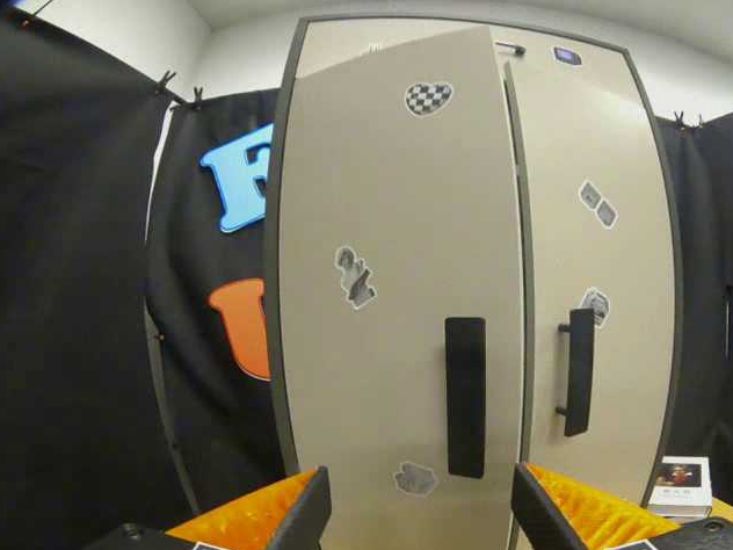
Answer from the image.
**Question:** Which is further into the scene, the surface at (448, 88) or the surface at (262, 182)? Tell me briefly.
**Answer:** The surface at (262, 182) is farther.

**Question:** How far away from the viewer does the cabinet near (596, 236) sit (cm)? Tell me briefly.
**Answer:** About 33.5 cm from the camera.

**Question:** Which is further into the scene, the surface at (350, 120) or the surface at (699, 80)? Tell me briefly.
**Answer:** The farther one is the surface at (699, 80).

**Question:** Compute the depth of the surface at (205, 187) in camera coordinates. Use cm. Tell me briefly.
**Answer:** Depth: 104.1 cm.

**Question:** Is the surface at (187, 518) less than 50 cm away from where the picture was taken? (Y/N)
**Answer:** N

